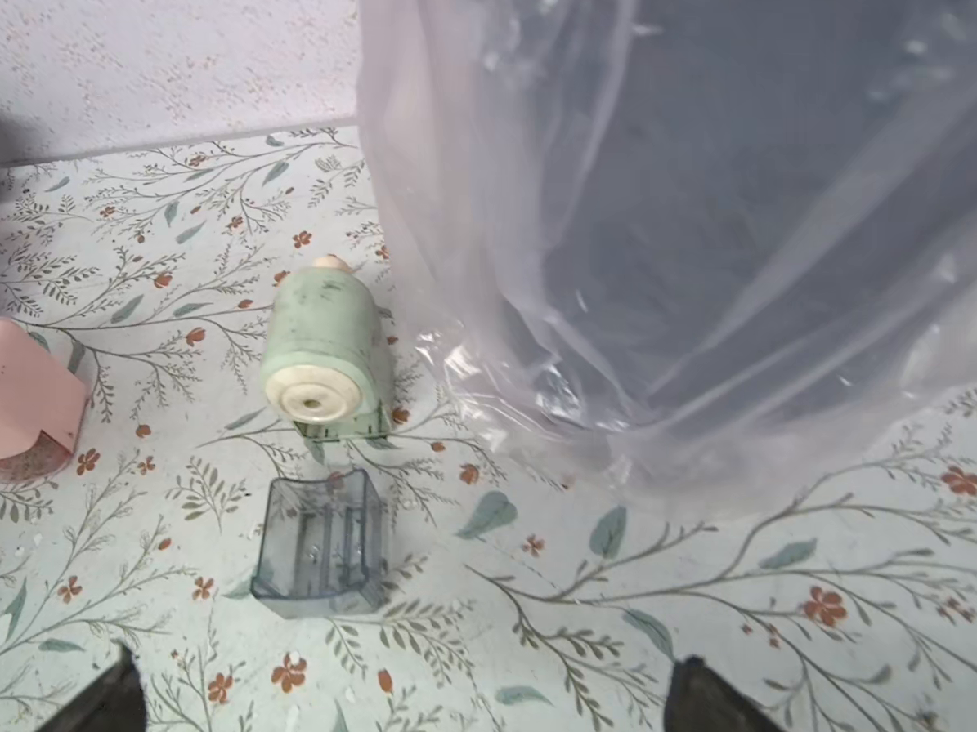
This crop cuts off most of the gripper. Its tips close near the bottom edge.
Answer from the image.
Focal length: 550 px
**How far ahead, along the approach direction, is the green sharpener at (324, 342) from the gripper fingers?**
About 17.9 cm.

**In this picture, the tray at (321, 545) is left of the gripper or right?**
For the tray at (321, 545), it's left.

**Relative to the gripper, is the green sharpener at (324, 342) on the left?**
yes

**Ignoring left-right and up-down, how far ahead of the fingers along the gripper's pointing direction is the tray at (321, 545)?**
Approximately 17.2 cm.

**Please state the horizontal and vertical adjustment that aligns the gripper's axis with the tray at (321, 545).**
It's 5.1 cm to the left and 11.9 cm down.

